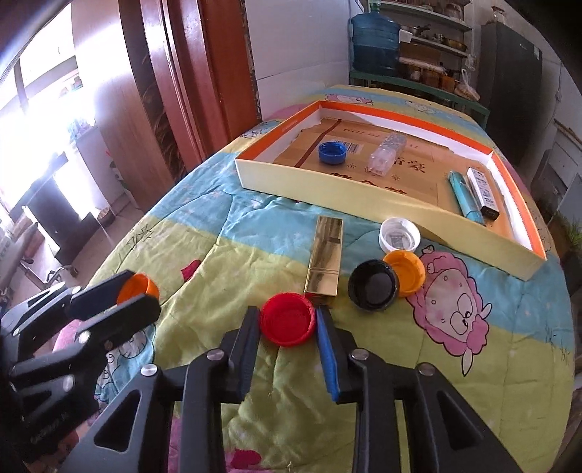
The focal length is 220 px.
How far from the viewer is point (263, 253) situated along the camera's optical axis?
0.520 feet

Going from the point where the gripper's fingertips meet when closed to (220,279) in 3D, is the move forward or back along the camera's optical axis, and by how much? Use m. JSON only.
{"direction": "forward", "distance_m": 0.019}

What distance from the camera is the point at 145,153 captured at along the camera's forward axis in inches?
16.56

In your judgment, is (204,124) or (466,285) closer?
(466,285)

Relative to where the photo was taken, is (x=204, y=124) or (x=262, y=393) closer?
(x=262, y=393)

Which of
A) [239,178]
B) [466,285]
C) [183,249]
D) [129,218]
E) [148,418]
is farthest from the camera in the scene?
[129,218]

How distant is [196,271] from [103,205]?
1479mm

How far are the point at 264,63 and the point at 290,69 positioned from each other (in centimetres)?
11.8

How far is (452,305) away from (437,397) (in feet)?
0.301

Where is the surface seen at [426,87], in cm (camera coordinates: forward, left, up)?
(74.6, -71.1, 86.1)

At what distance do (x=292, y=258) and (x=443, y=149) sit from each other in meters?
0.297

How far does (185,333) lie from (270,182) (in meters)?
0.138

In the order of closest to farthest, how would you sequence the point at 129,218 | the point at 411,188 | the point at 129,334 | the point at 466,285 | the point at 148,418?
the point at 148,418
the point at 129,334
the point at 466,285
the point at 411,188
the point at 129,218

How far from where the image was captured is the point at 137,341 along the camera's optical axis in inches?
4.74

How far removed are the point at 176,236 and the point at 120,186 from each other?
1.352 m

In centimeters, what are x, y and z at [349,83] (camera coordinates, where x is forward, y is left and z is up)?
(91.7, -32.8, 92.1)

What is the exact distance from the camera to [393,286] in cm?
11.7

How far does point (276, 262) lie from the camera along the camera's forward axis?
15.3cm

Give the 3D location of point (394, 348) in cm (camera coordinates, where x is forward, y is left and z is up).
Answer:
(11.0, -6.0, -5.4)

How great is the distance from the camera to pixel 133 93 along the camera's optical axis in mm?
280

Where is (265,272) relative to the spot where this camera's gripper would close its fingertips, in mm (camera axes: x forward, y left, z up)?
(19, 17, 24)

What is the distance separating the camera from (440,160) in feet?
0.741

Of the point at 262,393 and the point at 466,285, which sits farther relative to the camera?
the point at 466,285

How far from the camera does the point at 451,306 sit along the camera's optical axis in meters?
0.119

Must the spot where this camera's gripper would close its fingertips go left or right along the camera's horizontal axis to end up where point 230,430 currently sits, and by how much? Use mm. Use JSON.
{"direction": "left", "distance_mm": 32}

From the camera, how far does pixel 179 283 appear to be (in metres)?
0.148

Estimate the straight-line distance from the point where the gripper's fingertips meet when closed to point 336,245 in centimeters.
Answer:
5.2
